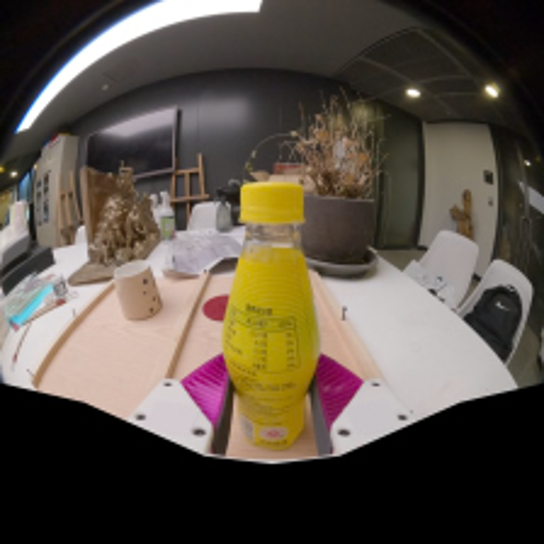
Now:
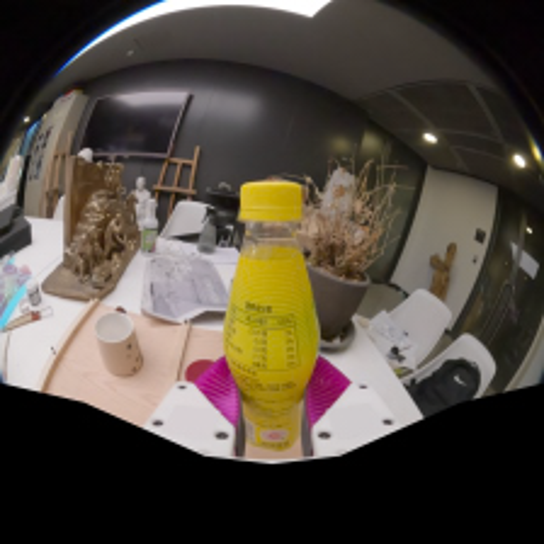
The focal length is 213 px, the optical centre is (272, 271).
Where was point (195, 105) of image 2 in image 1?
[186, 119]
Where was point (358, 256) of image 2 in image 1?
[353, 176]
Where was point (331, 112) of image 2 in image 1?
[315, 93]
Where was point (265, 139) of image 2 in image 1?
[261, 132]
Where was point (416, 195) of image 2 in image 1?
[420, 153]
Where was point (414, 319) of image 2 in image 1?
[444, 261]
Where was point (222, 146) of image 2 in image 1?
[222, 149]
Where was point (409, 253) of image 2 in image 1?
[429, 212]
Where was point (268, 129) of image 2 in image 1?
[261, 123]
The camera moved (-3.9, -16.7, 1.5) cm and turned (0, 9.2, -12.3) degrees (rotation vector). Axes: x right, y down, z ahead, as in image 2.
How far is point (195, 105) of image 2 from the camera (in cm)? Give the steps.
In image 1: (186, 119)
Lens distortion: too large to triangulate
Depth by eye ≈ 179.2 cm
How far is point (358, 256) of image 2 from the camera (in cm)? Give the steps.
In image 1: (353, 176)
Lens distortion: too large to triangulate
Depth by eye ≈ 52.1 cm
